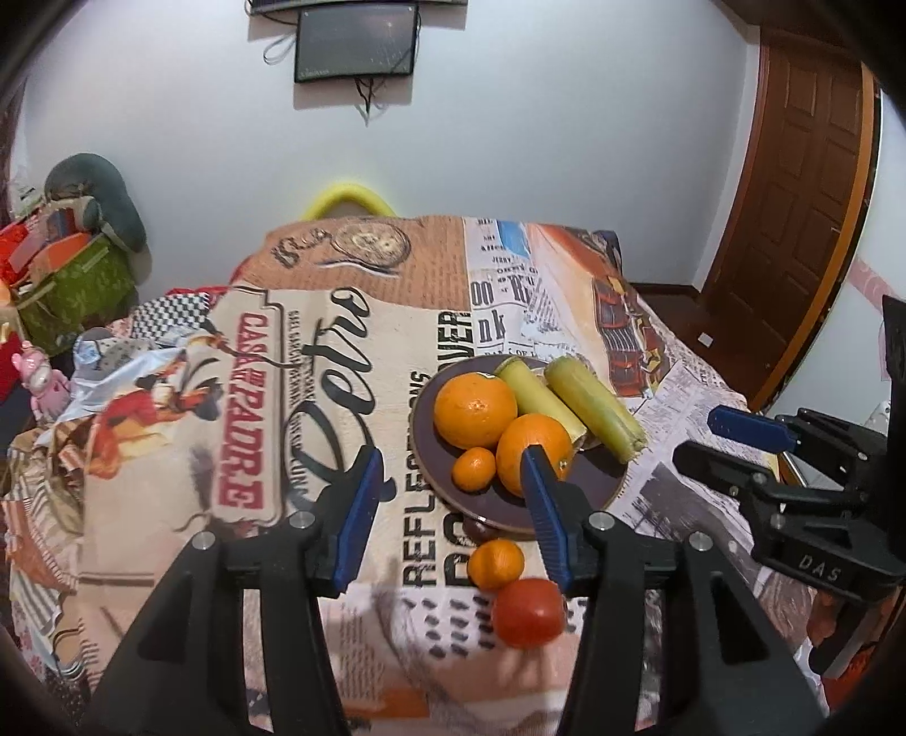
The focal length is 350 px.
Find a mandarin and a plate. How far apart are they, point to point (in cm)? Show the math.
Mandarin: at (473, 469), depth: about 23.8 cm
Plate: at (609, 490), depth: about 25.1 cm
Difference across the image: about 11.6 cm
Depth difference = 25.1 - 23.8 = 1.3 cm
Distance = sqrt(difference across the image^2 + depth difference^2) = sqrt(11.6^2 + 1.3^2) = 11.7 cm
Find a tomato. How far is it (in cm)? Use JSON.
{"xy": [528, 612], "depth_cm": 15.8}
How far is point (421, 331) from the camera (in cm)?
41.3
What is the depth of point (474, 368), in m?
0.346
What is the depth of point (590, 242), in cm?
62.1
